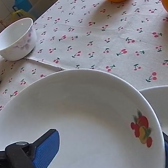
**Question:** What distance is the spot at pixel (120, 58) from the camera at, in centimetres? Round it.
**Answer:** 33 cm or so.

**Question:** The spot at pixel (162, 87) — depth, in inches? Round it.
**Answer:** Estimated at 8 in.

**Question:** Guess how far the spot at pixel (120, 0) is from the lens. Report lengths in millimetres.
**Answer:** I'd say 424 mm.

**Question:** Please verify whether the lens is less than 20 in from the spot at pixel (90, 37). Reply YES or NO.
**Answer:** YES

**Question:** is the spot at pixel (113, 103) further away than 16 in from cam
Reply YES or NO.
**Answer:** NO

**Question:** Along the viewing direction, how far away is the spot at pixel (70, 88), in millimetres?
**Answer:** It's roughly 184 mm from the lens.

